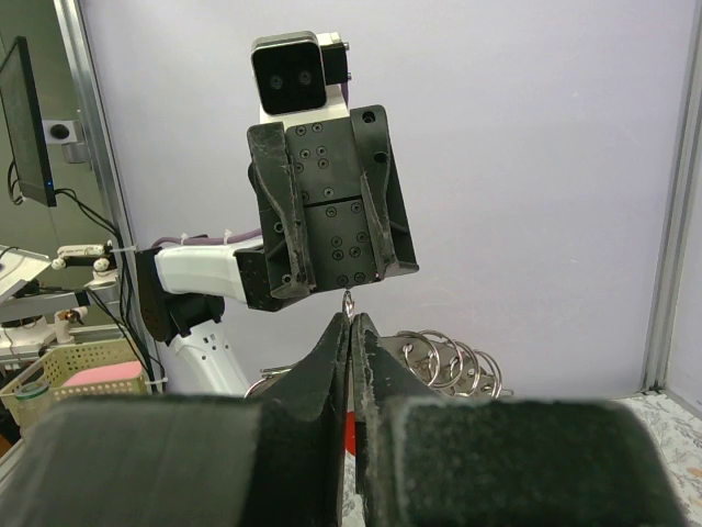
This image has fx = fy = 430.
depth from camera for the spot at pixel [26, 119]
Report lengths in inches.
It's roughly 22.4 inches from the lens.
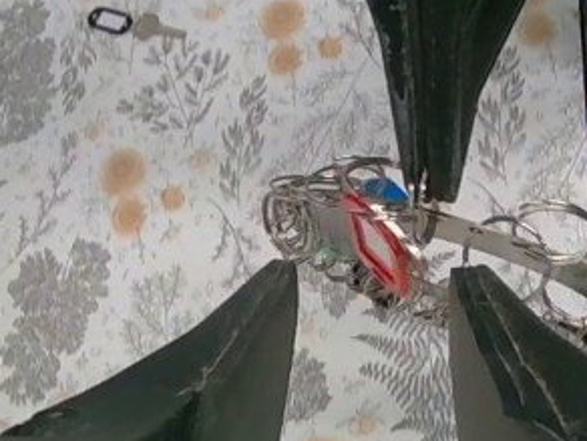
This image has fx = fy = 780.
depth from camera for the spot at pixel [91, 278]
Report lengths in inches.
It's roughly 24.8 inches from the lens.
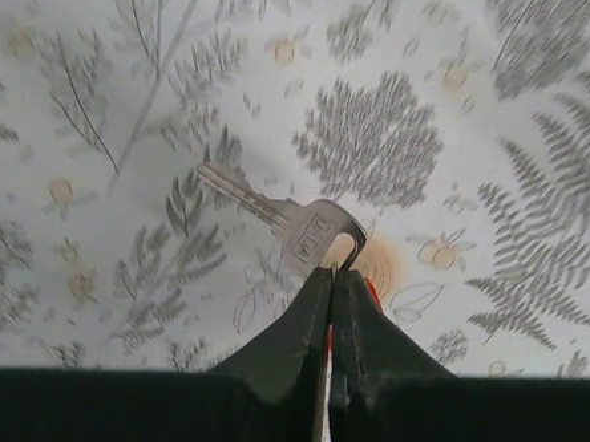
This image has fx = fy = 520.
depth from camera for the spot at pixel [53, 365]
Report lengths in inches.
It's roughly 9.4 inches from the lens.
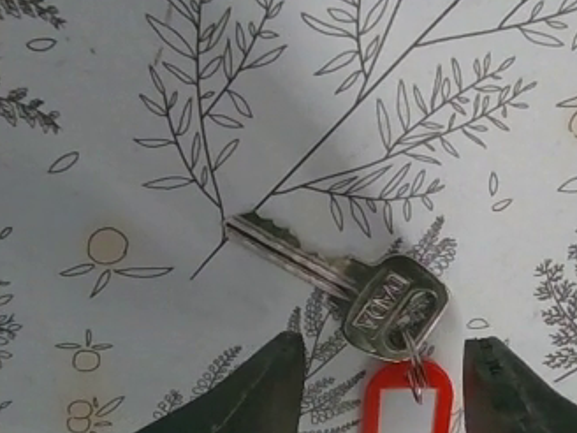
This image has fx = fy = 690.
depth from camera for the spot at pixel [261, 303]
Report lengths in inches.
It's roughly 6.2 inches from the lens.
